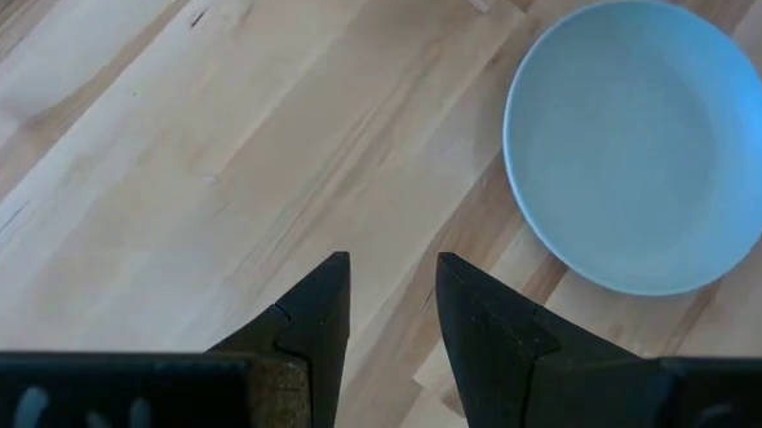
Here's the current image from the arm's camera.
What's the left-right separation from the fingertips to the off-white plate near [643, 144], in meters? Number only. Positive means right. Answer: +0.193
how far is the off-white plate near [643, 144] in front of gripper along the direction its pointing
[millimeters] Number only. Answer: 199
